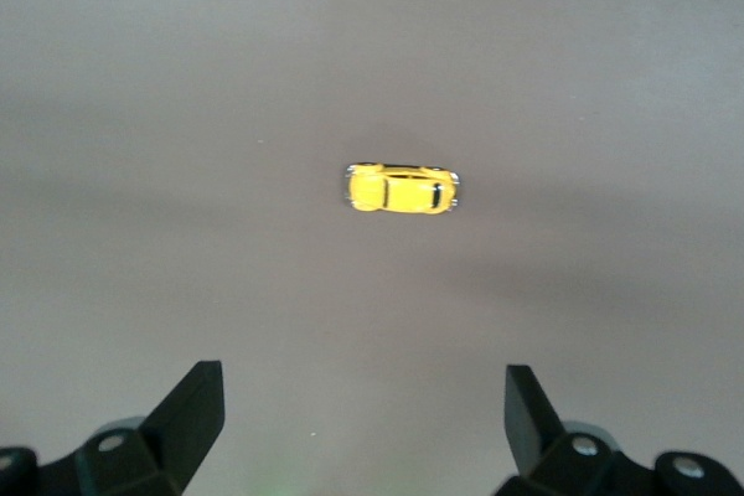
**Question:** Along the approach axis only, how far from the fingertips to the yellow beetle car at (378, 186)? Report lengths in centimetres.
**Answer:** 31.1 centimetres ahead.

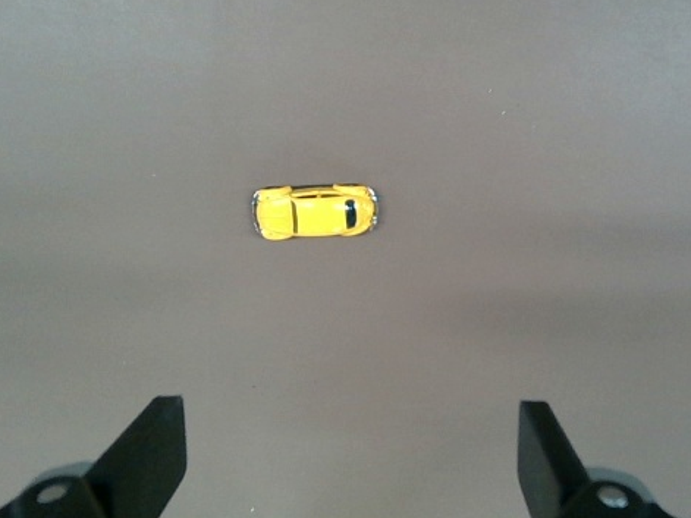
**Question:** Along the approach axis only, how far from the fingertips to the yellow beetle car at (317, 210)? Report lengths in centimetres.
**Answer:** 33.5 centimetres ahead.

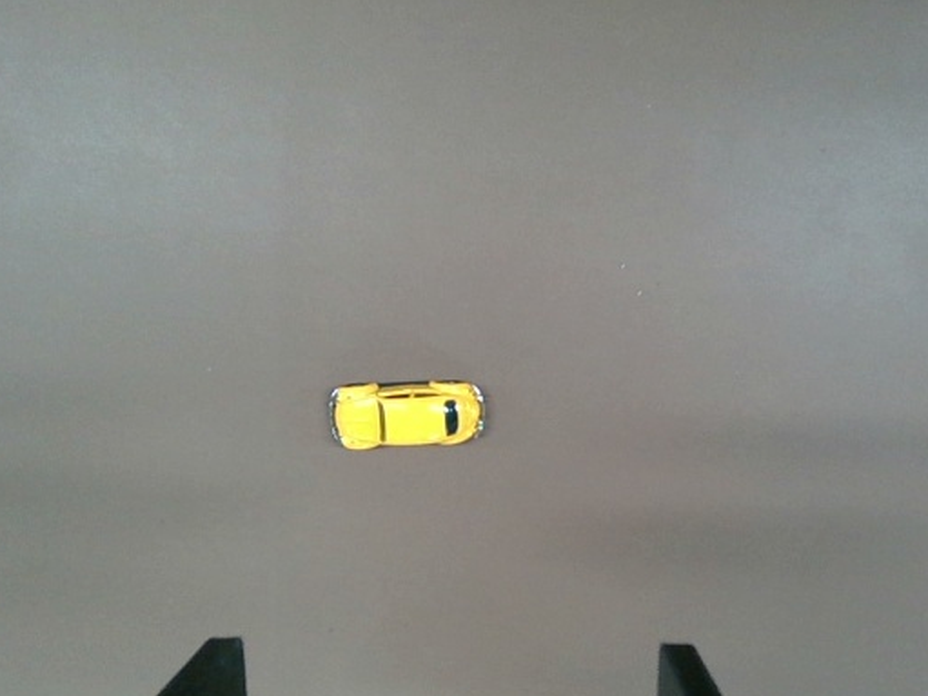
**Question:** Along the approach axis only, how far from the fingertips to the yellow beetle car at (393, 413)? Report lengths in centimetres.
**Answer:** 33.7 centimetres ahead.

